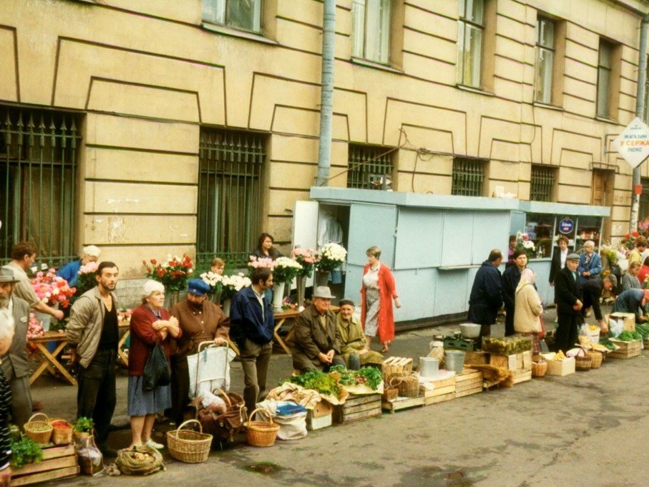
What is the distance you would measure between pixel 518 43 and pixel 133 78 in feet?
36.7

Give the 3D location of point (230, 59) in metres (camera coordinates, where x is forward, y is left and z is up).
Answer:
(13.44, 1.52, 3.00)

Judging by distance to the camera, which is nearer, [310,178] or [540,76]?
[310,178]

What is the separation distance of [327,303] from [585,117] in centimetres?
1582

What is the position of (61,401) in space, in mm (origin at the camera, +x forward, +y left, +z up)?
(9160, 2917, -1756)

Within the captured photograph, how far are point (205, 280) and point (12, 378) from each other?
4.28 m

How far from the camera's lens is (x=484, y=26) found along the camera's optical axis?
19.4 metres

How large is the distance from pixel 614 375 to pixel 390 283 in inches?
145

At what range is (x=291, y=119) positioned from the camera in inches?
571

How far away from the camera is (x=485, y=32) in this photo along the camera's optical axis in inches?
765

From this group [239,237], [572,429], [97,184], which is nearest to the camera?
[572,429]

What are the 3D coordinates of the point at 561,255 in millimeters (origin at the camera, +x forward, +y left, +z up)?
(19029, -5498, -275)

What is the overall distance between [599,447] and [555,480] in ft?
4.42

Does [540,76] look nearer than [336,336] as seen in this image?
No

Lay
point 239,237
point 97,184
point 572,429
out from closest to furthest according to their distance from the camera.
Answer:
point 572,429
point 97,184
point 239,237

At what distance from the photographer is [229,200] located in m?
14.1

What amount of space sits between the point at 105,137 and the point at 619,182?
1761cm

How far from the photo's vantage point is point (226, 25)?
44.8ft

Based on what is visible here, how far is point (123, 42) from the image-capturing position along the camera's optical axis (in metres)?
12.0

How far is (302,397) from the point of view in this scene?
8.74 m

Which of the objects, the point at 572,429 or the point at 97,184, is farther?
the point at 97,184

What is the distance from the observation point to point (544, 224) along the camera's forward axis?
62.3ft

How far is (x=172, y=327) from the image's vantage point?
763cm
